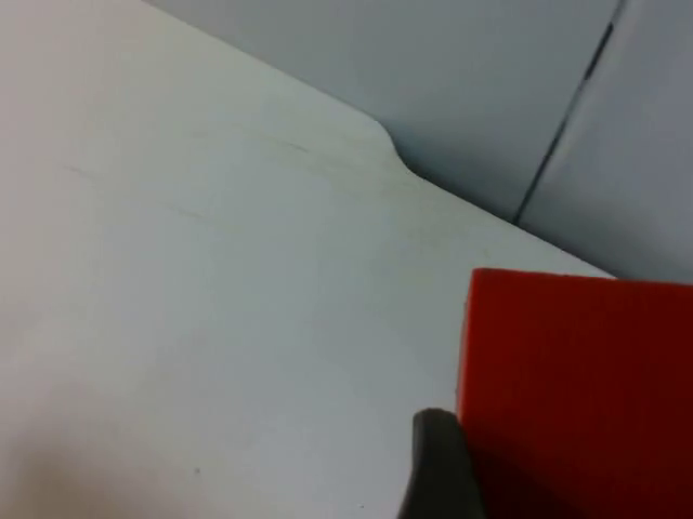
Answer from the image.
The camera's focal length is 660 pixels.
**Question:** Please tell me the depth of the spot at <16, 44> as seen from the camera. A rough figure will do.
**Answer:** 59 cm

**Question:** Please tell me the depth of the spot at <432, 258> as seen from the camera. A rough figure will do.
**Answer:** 51 cm

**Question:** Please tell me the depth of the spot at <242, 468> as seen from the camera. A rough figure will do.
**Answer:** 45 cm

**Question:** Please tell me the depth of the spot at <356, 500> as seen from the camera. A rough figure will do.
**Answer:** 44 cm

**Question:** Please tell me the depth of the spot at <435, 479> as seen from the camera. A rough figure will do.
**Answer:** 9 cm

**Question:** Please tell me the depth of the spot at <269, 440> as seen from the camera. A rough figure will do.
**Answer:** 46 cm

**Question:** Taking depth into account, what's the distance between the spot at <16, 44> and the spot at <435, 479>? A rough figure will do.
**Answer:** 63 cm

